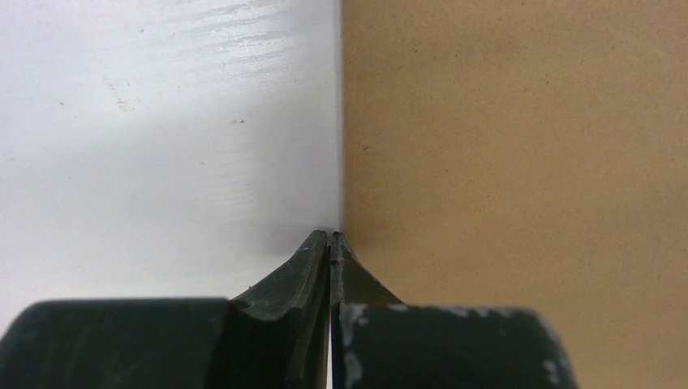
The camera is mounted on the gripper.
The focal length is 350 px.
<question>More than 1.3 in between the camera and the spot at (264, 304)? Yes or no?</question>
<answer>yes</answer>
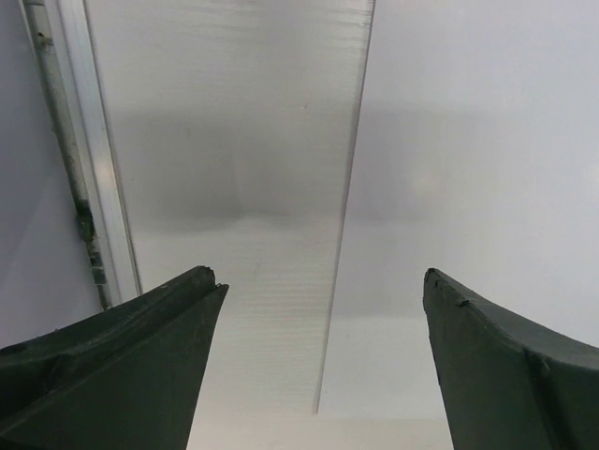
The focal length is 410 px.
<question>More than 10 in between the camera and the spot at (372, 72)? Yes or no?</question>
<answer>no</answer>
